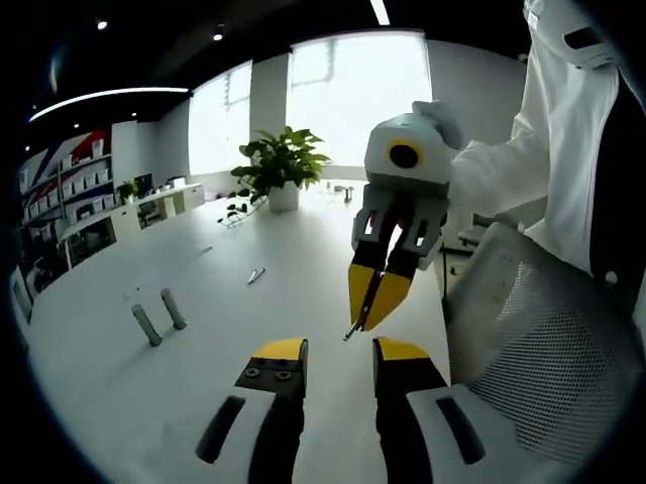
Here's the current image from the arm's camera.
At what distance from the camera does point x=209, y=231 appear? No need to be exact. 0.65 m.
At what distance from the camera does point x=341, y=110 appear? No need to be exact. 2.12 m.
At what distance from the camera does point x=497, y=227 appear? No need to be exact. 0.26 m.
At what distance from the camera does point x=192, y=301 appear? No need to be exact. 0.31 m.
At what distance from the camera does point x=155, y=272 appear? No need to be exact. 0.39 m.
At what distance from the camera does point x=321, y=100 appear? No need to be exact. 2.13 m.
